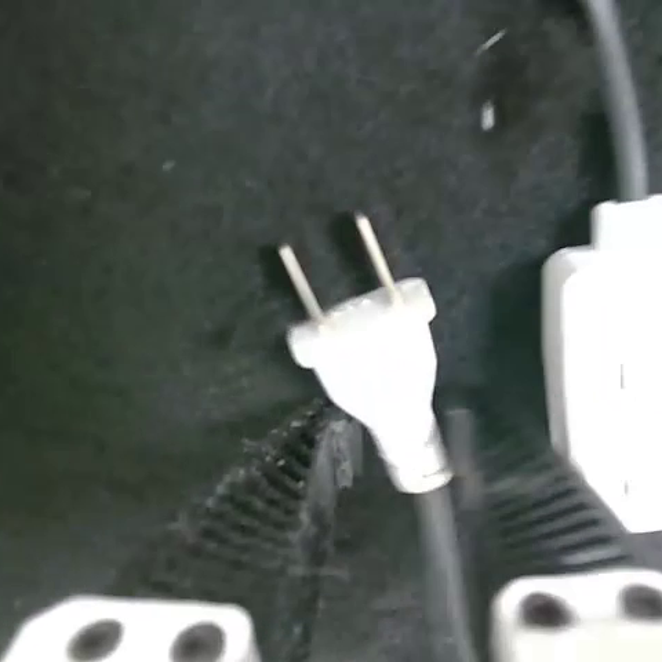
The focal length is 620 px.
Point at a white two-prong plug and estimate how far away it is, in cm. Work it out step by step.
Location: (368, 348)
Edges: (297, 362), (433, 349)
Size in pixels = √((433 - 297)² + (362 - 349)²) = 137 px
Physical size ≈ 2.3 cm
Depth = focal length · physical size / size in pixels = 620 · 2.3 / 137 = 10.4 cm
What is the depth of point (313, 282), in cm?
10.9
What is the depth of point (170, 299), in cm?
10.8
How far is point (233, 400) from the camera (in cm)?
11.7
